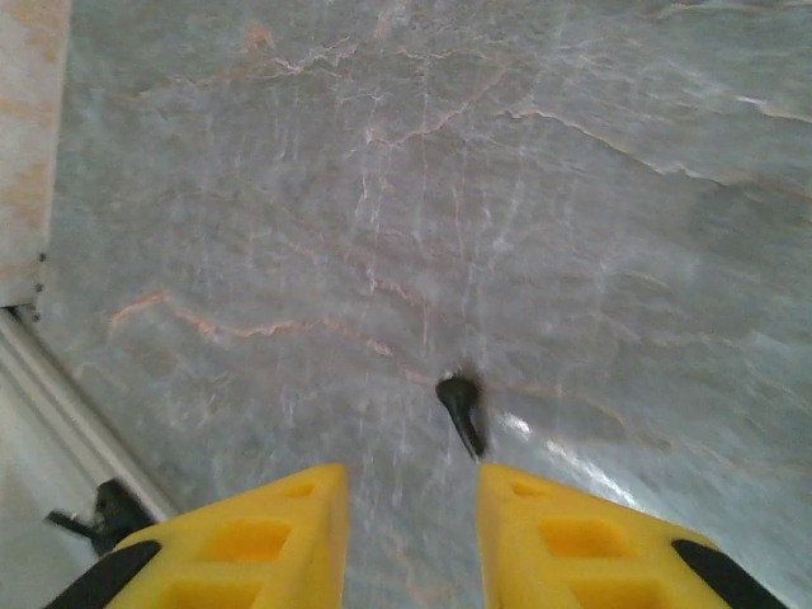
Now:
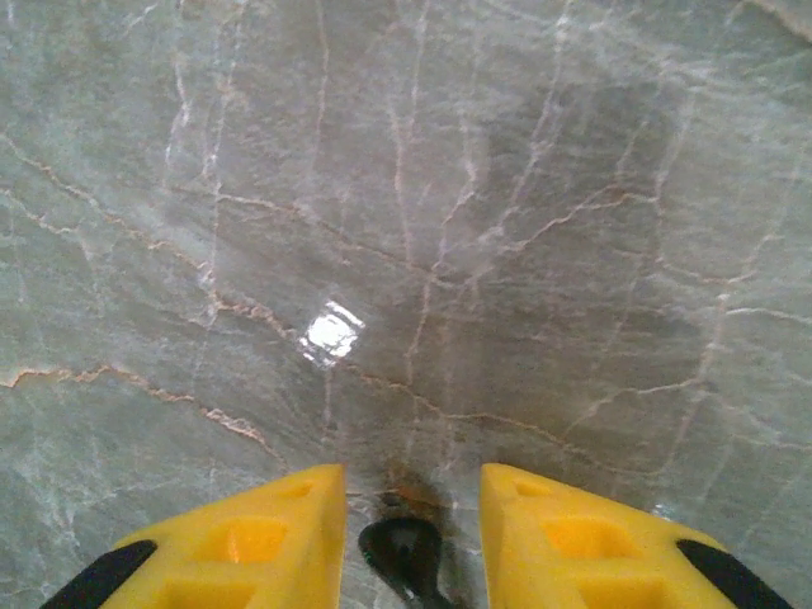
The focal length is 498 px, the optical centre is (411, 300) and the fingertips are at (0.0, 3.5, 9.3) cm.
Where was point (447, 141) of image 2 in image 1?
[477, 200]
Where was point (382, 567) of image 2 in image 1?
[446, 401]
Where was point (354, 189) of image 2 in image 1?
[438, 224]
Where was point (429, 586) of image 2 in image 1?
[466, 414]
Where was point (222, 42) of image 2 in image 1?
[383, 163]
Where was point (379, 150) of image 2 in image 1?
[449, 206]
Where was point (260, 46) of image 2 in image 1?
[398, 163]
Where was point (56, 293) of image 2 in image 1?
[298, 283]
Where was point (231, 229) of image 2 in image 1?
[383, 246]
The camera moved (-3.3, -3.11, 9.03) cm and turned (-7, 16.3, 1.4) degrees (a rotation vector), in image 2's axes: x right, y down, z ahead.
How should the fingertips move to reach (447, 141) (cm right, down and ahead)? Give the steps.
Match in image 1: (477, 200)
Lens distortion: small
With the camera's turn undone = (477, 200) rotated by (7, -16.3, -1.4) degrees = (331, 134)
Shift in x = 331 - 447 = -116 px
Pixels from centre = 331 - 411 = -80 px
Depth = (focal length * move right - pixels from centre * move ahead) / shift = (498 * (-3.3) - (-80) * 9.03) / (-116) = (-1643.4 - (-722.4)) / (-116) = -921 / (-116) = 7.9 cm
Right of the camera = (x - centre x) * depth / focal length = (447 - 411) * 7.9 / 498 = 0.6 cm
Down from the camera = (y - centre y) * depth / focal length = (141 - 300) * 7.9 / 498 = -2.5 cm
Offset = (right, down, depth) - fingertips = (0.6, -2.5, 7.9) - (0.0, 3.5, 9.3) = (0.6, -6.0, -1.4) cm
Would closing now pinch that exact spot? no
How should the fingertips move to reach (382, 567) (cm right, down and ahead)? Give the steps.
Match in image 1: (446, 401)
Lens distortion: small
With the camera's turn undone = (446, 401) rotated by (7, -16.3, -1.4) degrees = (305, 341)
Shift in y = 341 - 567 = -226 px
Pixels from centre = 341 - 300 = 41 px
Depth = (focal length * move down - pixels from centre * move ahead) / shift = (498 * (-3.11) - 41 * 9.03) / (-226) = (-1548.78 - 370.23) / (-226) = -1919.01 / (-226) = 8.5 cm
Right of the camera = (x - centre x) * depth / focal length = (382 - 411) * 8.5 / 498 = -0.5 cm
Down from the camera = (y - centre y) * depth / focal length = (567 - 300) * 8.5 / 498 = 4.6 cm
Offset = (right, down, depth) - fingertips = (-0.5, 4.6, 8.5) - (0.0, 3.5, 9.3) = (-0.5, 1.1, -0.8) cm
Would closing now pinch that exact spot? yes
